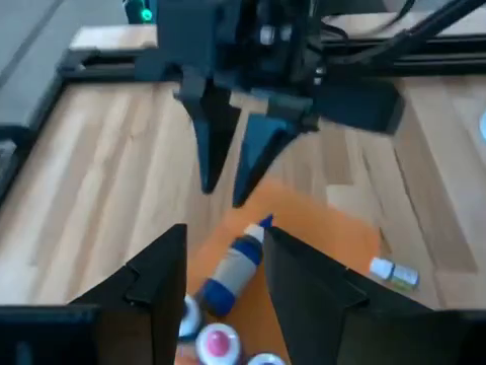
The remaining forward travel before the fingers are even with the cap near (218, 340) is 0.07 m.
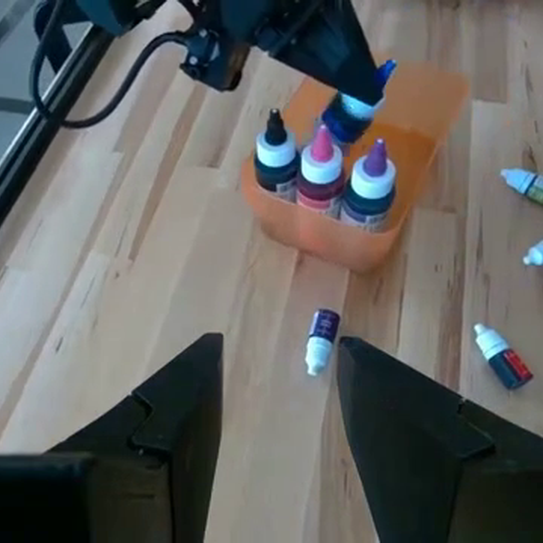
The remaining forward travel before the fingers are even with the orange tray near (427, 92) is 0.38 m.
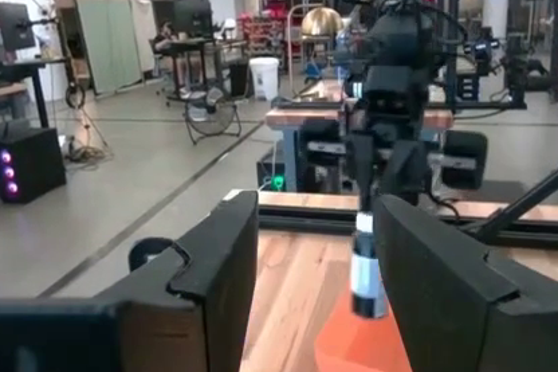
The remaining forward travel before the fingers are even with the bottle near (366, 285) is 0.22 m.
